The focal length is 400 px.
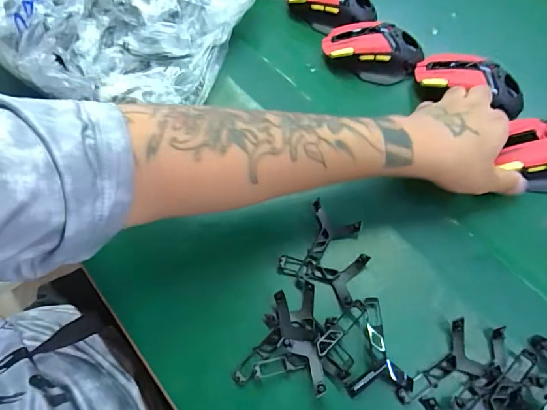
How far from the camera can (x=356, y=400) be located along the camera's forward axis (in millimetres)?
326

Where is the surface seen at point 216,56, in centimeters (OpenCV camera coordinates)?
(-6.8, -17.6, 47.4)

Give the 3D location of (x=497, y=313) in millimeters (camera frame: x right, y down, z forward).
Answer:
(192, 92, 342)

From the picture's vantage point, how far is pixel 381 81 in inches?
18.72

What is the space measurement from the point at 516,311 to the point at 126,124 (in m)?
0.348

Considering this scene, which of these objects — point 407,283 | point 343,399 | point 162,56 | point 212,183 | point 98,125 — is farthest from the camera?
point 162,56

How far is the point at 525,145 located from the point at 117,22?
0.446 metres

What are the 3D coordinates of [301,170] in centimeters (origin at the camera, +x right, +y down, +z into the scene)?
(2.2, -2.7, 31.2)

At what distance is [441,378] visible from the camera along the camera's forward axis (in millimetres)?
326

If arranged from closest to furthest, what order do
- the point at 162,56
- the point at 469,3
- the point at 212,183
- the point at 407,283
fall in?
the point at 212,183
the point at 407,283
the point at 162,56
the point at 469,3

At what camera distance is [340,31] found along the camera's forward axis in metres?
0.483

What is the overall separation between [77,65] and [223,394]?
1.177 feet

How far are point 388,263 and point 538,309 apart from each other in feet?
0.426

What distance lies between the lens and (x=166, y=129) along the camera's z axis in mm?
273

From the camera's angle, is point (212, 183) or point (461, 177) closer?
point (212, 183)

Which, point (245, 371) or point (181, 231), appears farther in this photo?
point (181, 231)

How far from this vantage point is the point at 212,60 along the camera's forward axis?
0.470m

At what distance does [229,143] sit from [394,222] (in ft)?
0.628

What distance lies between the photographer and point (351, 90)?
49.0 centimetres

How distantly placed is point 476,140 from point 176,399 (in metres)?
0.331

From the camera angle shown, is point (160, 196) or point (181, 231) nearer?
point (160, 196)

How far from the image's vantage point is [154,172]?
27.9cm

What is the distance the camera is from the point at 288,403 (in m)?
0.326
